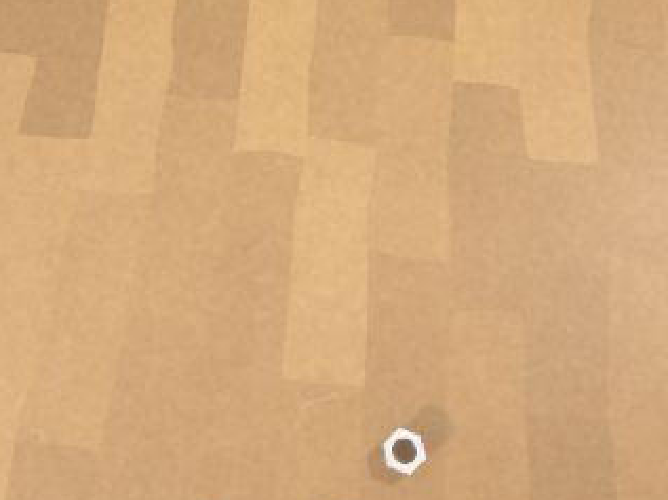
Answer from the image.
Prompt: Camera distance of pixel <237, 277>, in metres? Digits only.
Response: 0.240

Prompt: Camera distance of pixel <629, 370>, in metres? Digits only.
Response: 0.238

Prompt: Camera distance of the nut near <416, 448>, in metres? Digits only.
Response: 0.224

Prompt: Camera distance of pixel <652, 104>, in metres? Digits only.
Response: 0.265

